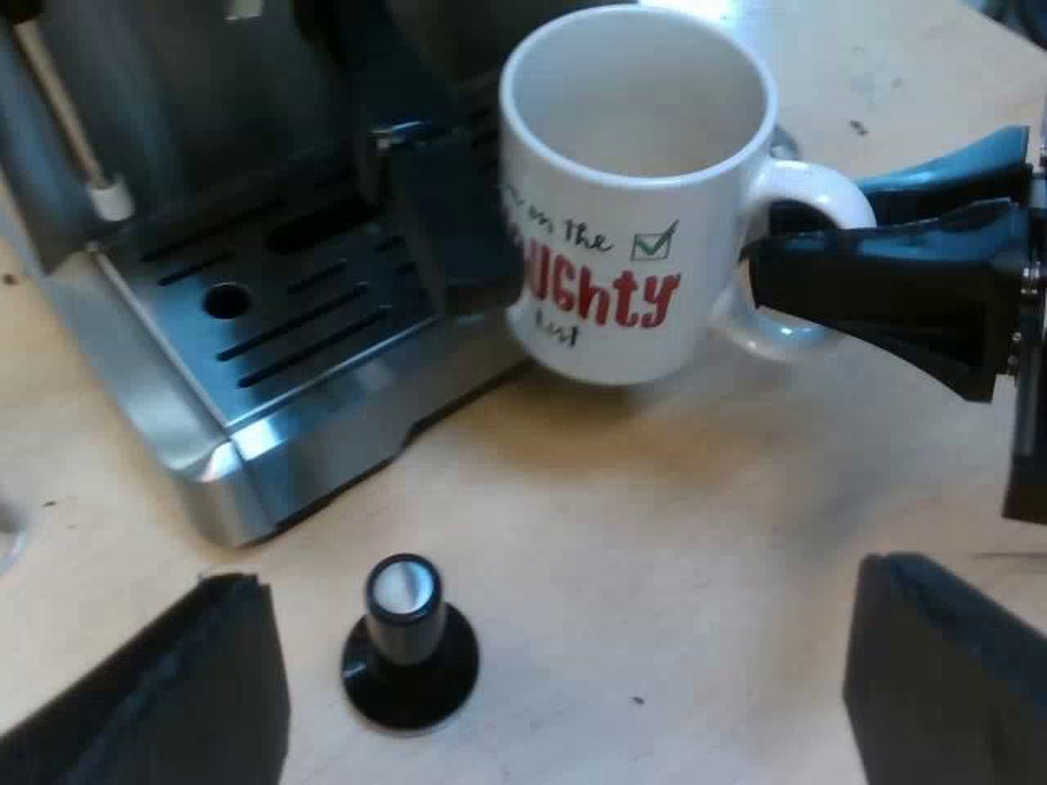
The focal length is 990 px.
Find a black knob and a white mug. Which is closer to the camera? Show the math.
Black knob: at (409, 638), depth ~ 31.3 cm
White mug: at (637, 197), depth ~ 27.7 cm
Compare the depths: 27.7 < 31.3
Answer: white mug
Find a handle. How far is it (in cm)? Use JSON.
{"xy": [812, 197], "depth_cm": 28.7}
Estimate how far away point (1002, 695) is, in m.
0.085
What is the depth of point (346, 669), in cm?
35.4
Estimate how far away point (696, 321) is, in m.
0.338
